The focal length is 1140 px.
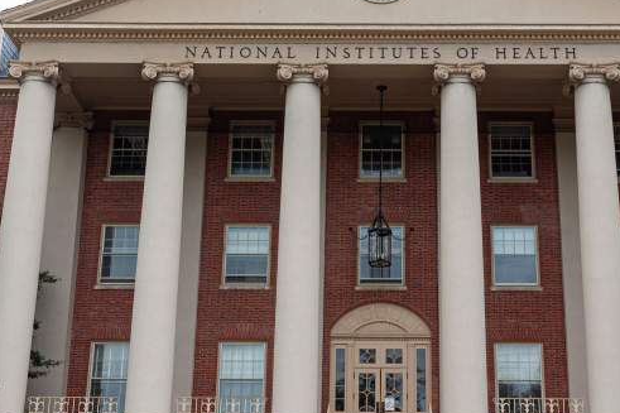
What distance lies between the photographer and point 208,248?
36.0 metres

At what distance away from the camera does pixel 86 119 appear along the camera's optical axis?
37050 millimetres

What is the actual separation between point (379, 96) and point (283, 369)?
34.0ft

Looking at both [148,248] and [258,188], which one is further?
[258,188]

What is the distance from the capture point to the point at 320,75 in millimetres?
31997

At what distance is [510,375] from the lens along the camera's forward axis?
112ft

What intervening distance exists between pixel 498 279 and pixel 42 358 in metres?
13.9

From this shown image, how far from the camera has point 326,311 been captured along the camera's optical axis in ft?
115

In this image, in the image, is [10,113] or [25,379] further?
[10,113]

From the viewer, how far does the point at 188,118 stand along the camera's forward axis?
36.8 m

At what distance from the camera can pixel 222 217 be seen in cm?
3635

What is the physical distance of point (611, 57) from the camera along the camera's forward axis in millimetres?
31972

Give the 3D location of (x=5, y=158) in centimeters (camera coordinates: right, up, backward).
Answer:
(-958, 152, -3654)

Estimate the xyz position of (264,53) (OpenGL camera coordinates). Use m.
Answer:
(-1.29, 4.36, -32.49)

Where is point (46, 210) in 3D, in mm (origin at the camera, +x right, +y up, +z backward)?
(-8270, -111, -36340)

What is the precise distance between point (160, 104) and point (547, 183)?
41.0 ft

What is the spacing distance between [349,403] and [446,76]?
10.1 m

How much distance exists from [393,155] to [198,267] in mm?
7135

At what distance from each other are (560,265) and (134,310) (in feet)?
43.5

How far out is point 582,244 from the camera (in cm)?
3073

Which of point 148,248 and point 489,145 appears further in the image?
point 489,145
